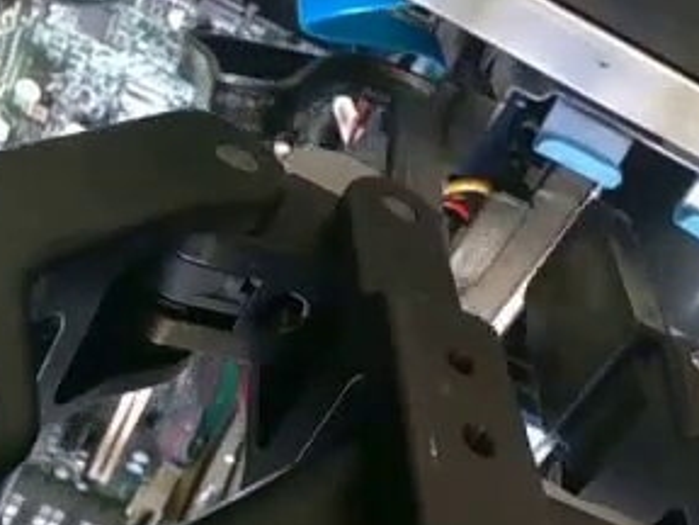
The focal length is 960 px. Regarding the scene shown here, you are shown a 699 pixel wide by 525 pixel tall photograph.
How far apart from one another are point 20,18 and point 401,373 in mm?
295

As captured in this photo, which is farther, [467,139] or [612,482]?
[467,139]

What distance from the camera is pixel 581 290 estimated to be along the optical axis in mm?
144

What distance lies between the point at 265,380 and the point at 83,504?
1.340 feet

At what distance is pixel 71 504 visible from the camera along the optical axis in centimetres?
49.3

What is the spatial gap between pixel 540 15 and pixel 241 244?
63 millimetres

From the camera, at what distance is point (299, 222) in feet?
0.392

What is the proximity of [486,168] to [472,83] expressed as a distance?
1.6cm

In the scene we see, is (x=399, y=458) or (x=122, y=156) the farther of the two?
(x=122, y=156)

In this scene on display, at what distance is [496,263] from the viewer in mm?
184

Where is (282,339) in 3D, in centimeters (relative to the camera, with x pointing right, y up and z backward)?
(-0.8, -0.9, -11.8)

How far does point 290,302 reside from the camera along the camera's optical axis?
118 mm

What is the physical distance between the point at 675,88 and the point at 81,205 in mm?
95

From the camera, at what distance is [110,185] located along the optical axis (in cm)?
9.9

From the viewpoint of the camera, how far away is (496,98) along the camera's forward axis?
0.172m

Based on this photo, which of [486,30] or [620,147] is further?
[620,147]

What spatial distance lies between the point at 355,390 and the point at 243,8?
0.802 ft

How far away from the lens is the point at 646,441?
11.2 cm

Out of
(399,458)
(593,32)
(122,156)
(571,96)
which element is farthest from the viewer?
(571,96)

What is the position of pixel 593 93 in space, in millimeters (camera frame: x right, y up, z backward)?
(39, 27, -150)

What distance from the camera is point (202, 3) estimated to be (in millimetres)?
319

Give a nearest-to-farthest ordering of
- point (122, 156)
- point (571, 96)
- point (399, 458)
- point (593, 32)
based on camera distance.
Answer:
point (399, 458), point (122, 156), point (593, 32), point (571, 96)

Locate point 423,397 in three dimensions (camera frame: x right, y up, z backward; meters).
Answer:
(0.007, -0.012, -0.084)
